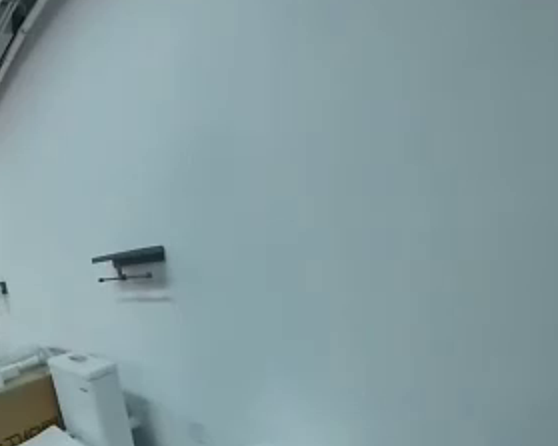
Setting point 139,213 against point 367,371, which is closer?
point 367,371

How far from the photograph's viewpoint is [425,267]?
60.7cm

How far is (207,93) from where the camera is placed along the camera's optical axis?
2.830 feet

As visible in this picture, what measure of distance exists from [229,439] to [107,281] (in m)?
0.761

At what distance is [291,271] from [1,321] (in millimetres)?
2649

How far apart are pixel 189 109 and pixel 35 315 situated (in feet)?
5.124

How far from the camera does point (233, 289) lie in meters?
0.796

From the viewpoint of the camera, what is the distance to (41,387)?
821mm

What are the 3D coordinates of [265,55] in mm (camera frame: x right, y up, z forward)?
(-20, 430, 787)

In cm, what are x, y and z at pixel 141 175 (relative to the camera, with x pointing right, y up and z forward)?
(-44.5, 17.9, 96.8)

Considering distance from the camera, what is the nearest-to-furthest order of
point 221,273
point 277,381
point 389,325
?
point 389,325 < point 277,381 < point 221,273

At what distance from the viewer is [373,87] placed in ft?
2.210

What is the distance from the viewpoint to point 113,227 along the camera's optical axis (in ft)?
3.387

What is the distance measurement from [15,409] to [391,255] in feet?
4.417

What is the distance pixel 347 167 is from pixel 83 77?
1.190m

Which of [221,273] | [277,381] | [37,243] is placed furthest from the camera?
[37,243]

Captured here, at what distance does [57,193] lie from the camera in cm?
123.7

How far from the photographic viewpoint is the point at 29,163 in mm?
1412

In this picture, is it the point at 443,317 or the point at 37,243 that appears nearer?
the point at 443,317

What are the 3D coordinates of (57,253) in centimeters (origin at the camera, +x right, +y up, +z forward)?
(-107.1, -8.6, 124.2)

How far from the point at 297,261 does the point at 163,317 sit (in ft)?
1.651

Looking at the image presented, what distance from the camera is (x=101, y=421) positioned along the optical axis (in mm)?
707

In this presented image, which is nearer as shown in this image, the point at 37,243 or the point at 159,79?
the point at 159,79
